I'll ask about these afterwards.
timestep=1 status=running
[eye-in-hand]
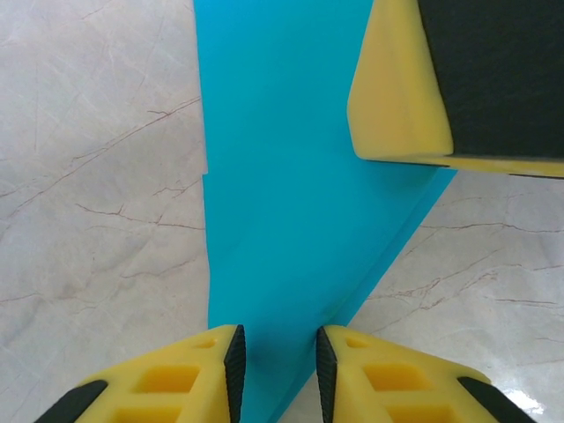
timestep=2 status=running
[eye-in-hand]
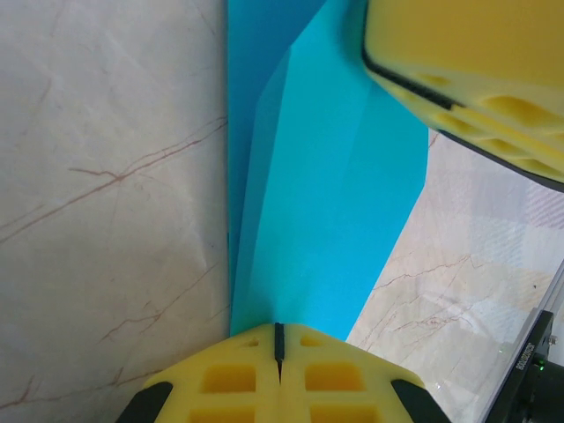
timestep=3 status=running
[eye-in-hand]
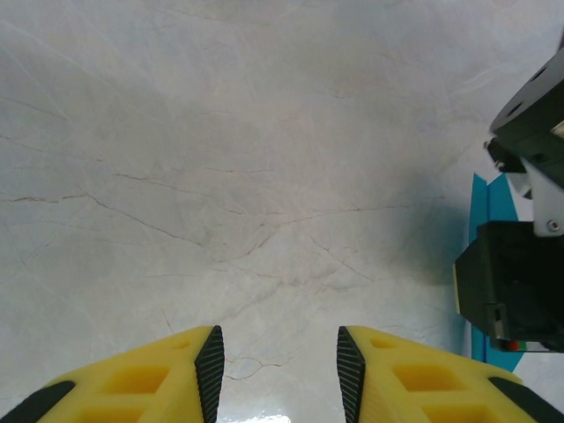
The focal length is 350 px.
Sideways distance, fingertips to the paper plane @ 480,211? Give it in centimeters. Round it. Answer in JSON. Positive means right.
{"right_cm": 14}
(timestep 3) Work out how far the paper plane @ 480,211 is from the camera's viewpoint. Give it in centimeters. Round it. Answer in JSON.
{"answer_cm": 24}
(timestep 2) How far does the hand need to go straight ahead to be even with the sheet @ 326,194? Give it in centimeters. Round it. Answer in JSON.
{"answer_cm": 2}
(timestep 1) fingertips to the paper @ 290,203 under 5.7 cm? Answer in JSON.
{"answer": true}
